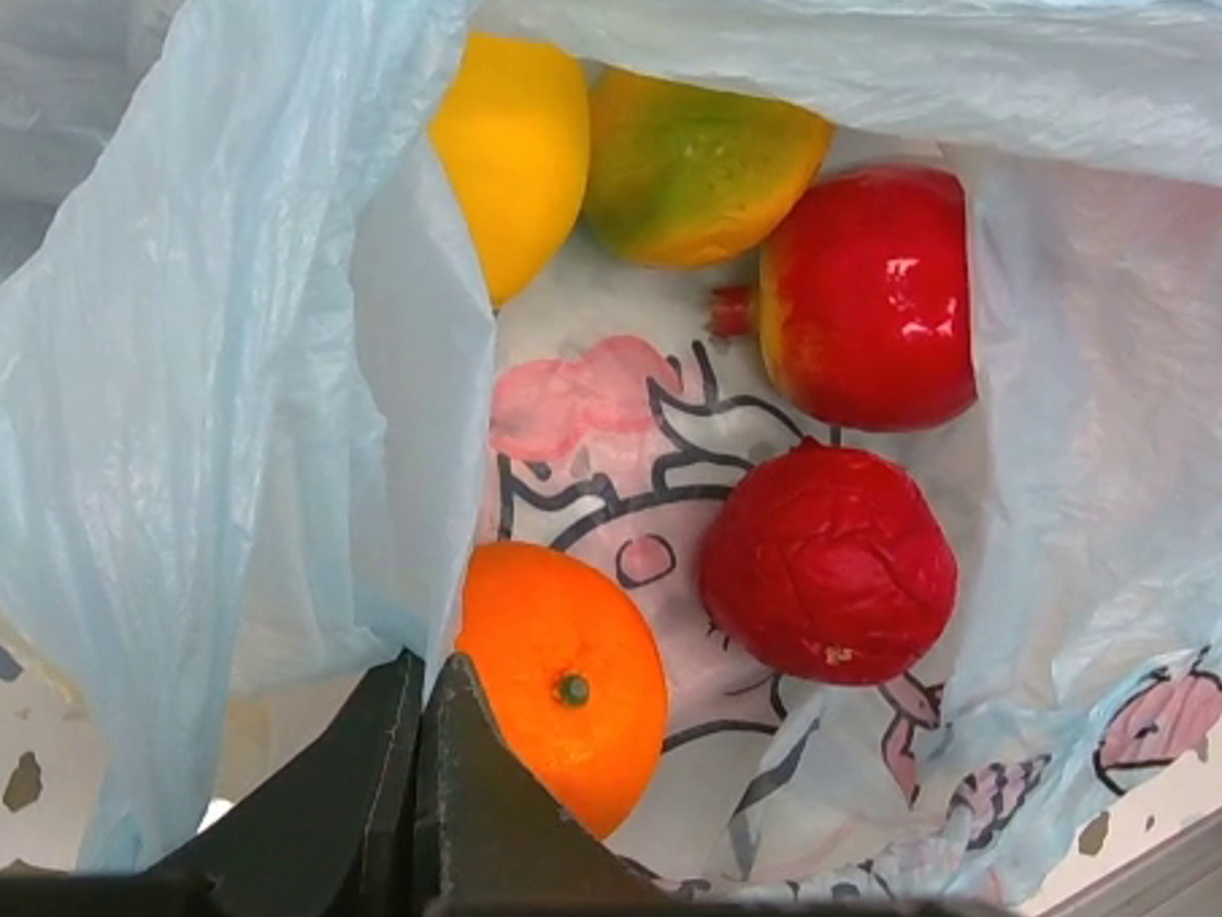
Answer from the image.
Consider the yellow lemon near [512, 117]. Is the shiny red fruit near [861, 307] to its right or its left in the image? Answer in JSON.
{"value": "right"}
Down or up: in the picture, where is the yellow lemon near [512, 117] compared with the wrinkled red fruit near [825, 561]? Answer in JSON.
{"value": "up"}
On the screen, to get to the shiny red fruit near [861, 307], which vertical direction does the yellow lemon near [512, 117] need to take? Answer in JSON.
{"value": "down"}
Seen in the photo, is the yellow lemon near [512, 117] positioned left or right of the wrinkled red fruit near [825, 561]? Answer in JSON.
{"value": "left"}
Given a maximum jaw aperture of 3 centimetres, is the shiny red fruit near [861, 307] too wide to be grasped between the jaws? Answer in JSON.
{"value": true}
